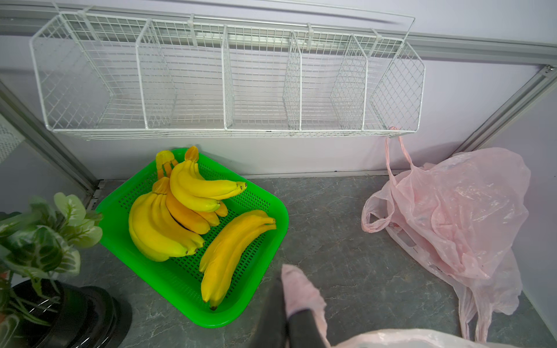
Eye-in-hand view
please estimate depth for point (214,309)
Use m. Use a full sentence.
Seen from the camera, point (214,309) lies at a depth of 0.356 metres.
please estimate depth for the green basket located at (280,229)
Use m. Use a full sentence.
Seen from the camera, the green basket located at (280,229) lies at a depth of 0.435 metres.
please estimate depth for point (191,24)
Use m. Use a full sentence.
Seen from the camera, point (191,24) lies at a depth of 0.315 metres.
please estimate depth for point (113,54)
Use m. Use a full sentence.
Seen from the camera, point (113,54) lies at a depth of 0.361 metres.
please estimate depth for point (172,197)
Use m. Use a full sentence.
Seen from the camera, point (172,197) lies at a depth of 0.478 metres.
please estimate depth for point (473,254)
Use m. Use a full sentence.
Seen from the camera, point (473,254) lies at a depth of 0.466 metres.
